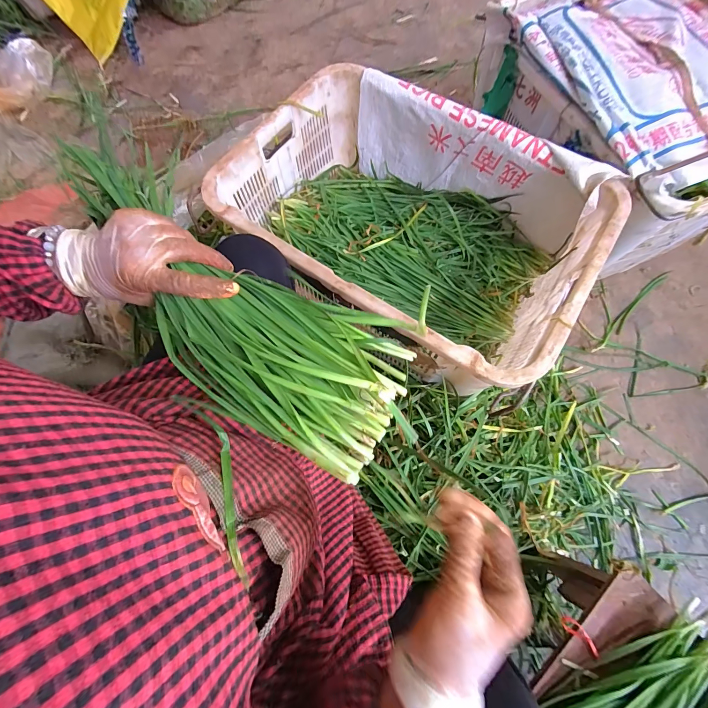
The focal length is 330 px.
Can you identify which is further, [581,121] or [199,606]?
[581,121]

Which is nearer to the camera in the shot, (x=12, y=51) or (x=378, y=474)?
(x=378, y=474)

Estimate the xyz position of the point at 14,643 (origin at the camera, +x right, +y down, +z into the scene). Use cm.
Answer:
(-12.7, 10.8, 12.2)

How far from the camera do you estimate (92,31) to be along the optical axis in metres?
1.239

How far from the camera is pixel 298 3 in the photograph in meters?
1.371

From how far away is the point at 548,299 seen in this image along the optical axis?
633 mm

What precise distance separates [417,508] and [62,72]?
1.956 m

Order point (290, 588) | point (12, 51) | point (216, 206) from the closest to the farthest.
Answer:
point (290, 588) → point (216, 206) → point (12, 51)

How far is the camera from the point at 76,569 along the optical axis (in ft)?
0.507

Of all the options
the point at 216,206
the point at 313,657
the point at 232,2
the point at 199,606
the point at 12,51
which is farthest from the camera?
the point at 232,2

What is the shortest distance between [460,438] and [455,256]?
0.408 meters

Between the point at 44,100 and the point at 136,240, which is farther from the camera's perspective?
the point at 44,100

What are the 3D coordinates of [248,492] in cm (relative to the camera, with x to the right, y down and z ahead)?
(-10.2, 13.5, 31.7)

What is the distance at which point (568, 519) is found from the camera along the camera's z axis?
661mm

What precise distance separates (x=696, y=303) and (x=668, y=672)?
0.958m

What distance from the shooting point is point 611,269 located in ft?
2.686

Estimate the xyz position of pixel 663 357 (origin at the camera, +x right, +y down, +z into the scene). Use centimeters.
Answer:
(80.4, 0.8, 84.7)

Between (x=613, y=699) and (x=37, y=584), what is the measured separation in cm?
55.6

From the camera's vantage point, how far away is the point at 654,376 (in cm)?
83.1

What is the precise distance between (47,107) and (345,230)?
4.252 ft

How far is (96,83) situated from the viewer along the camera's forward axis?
46.88 inches

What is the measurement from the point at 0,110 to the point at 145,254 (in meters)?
1.493

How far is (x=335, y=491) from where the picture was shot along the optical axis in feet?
1.649
